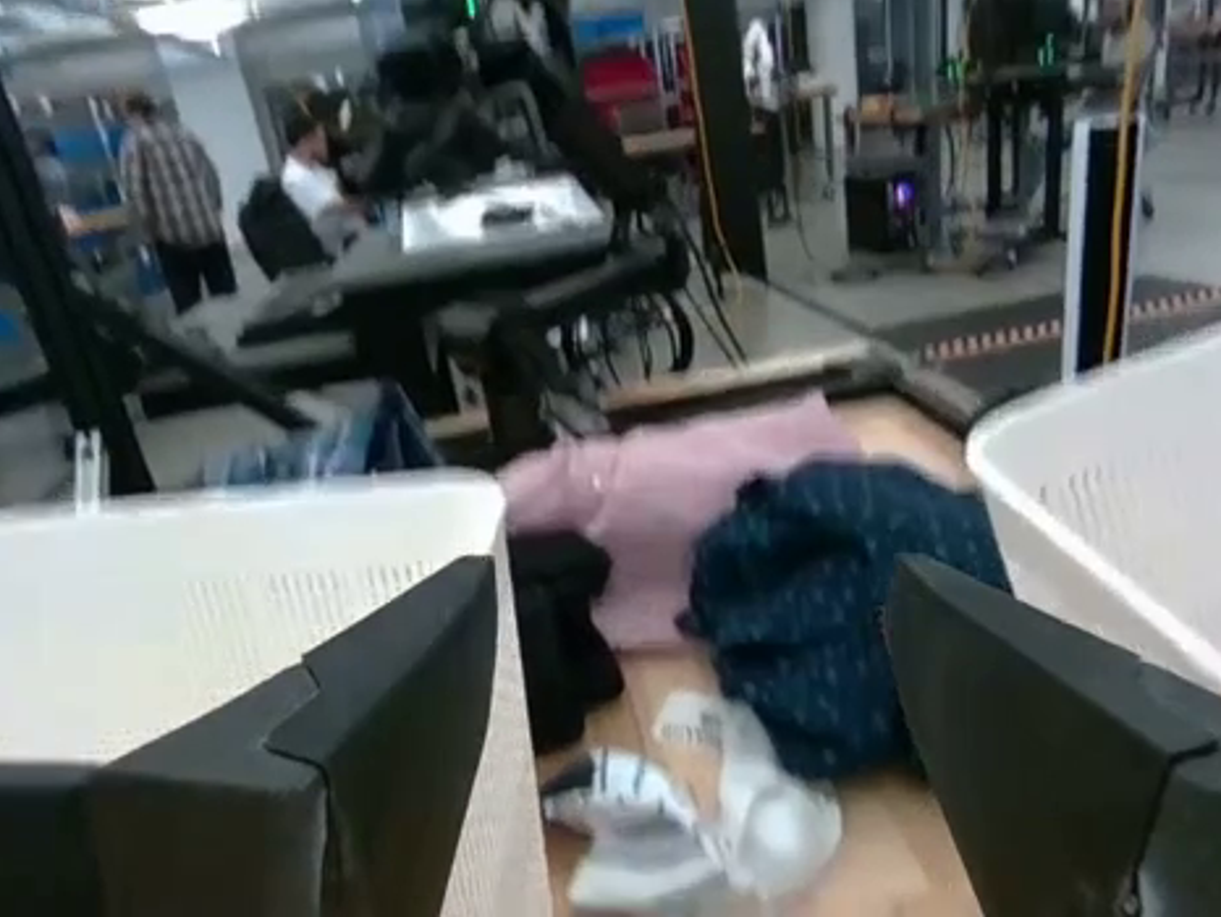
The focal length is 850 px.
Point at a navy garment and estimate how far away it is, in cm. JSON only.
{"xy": [795, 561], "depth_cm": 45.7}
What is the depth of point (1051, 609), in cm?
20.9
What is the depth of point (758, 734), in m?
0.426
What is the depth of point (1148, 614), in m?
0.160
